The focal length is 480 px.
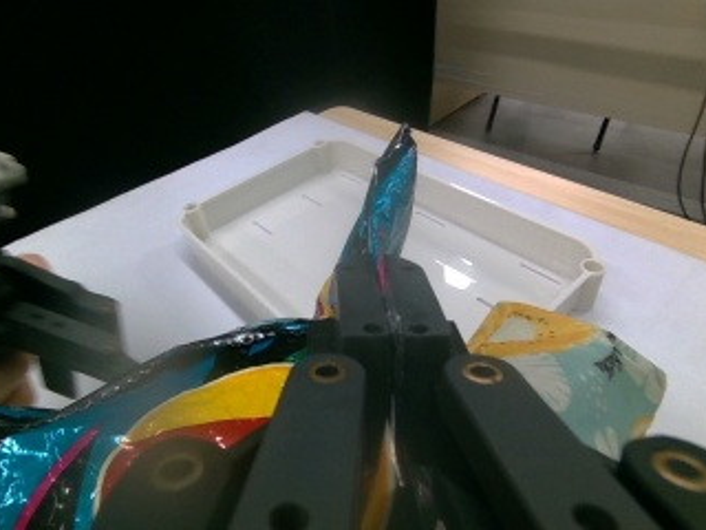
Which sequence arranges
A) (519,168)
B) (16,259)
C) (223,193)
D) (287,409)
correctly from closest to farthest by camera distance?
(287,409), (16,259), (223,193), (519,168)

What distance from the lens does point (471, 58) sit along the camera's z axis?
5.201ft

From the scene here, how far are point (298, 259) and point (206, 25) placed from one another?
64.7cm

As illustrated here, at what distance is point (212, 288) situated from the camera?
1.376 feet

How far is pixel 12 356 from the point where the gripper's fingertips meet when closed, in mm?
169

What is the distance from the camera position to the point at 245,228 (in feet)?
1.581

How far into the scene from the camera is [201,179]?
57.1 centimetres

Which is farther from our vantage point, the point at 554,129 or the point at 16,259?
the point at 554,129

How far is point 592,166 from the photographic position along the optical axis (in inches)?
65.68

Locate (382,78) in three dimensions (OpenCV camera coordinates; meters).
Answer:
(0.077, -0.489, 1.259)

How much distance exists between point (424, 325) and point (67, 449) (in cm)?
7.2

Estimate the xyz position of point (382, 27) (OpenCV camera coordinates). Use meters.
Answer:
(0.072, -0.585, 1.181)

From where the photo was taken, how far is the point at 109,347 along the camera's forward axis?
19.6 centimetres

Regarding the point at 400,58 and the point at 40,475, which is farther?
the point at 400,58

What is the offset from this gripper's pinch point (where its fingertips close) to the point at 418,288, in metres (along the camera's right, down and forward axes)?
(0.009, -0.002, -0.016)

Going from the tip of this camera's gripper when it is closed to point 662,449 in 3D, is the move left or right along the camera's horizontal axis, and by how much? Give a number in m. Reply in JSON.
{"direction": "right", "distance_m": 0.032}

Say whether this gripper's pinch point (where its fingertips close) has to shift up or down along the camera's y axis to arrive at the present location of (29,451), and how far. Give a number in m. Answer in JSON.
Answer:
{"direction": "down", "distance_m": 0.030}

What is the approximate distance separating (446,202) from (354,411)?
400mm

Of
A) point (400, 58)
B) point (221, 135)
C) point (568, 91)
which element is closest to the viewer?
point (221, 135)

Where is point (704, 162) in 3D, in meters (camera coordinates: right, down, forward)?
(0.887, -0.259, 1.240)

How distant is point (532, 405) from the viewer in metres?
0.064

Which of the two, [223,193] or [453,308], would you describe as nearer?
[453,308]

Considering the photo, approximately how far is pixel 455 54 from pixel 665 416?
5.074 feet

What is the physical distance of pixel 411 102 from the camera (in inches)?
54.92

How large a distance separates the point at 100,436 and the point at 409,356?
0.201ft

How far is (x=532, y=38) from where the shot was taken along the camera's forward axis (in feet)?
4.670

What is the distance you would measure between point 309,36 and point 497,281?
846mm
